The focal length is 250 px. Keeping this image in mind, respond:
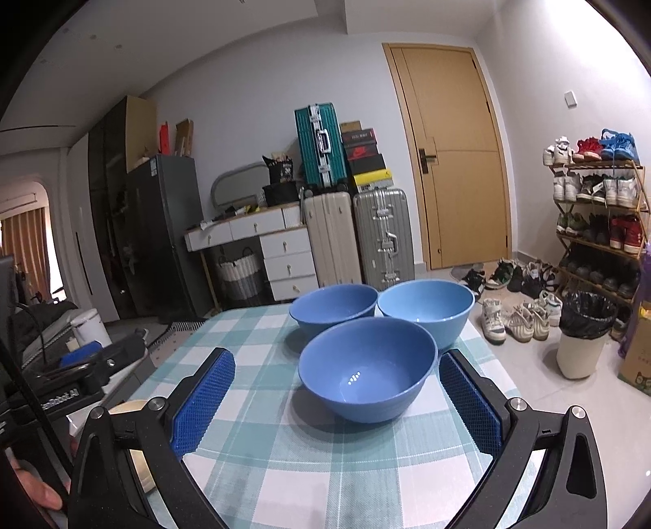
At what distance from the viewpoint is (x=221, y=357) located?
9.4 cm

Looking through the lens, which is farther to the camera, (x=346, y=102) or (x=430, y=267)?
(x=430, y=267)

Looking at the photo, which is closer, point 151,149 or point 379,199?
point 379,199

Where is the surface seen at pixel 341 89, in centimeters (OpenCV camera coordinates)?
(3.9, -162.9, 165.3)

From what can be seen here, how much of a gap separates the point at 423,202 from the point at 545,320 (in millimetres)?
1394

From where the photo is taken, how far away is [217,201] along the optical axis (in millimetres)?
1970

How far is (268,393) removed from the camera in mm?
362

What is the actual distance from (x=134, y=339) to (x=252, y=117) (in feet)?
7.530

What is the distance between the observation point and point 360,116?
5.687ft

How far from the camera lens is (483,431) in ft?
0.203

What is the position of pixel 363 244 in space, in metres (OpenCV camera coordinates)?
(0.171, -0.238, 1.594)

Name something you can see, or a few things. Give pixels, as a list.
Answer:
- bin (582,333)

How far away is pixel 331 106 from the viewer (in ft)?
4.476

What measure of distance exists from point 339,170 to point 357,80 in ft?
3.308

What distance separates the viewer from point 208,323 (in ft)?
2.188

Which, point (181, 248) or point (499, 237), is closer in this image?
point (181, 248)

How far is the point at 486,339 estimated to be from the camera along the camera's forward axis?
3.416 feet

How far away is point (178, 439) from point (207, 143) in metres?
2.533
